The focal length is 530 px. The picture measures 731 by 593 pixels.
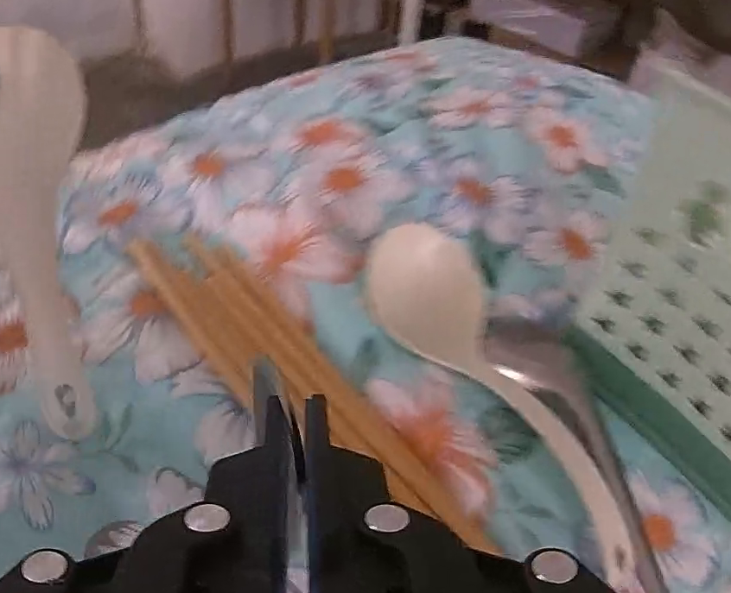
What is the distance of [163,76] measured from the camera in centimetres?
141.7

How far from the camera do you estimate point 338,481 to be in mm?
89

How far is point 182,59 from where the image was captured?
1.407 m

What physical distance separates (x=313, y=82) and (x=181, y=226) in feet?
0.636

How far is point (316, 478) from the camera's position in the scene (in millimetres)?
89

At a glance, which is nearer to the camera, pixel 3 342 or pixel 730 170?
pixel 730 170

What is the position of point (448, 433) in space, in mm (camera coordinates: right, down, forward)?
(29, 48, 181)

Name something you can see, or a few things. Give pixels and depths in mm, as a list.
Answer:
- floral tablecloth [203,167]: 259 mm
- white spoon [23,123]: 161 mm
- chopsticks [253,312]: 210 mm

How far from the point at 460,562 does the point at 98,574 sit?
0.054m

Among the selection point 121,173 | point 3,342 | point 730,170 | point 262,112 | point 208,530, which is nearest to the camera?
point 208,530

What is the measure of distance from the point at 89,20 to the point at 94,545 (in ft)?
5.570

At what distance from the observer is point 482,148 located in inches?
11.80

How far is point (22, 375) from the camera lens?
0.181 meters

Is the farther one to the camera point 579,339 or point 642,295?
point 579,339

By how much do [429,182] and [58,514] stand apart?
0.228 metres

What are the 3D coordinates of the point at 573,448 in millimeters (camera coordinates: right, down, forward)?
(74, 53, 173)

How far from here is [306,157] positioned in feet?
0.898

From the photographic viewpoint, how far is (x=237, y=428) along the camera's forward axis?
17.9cm
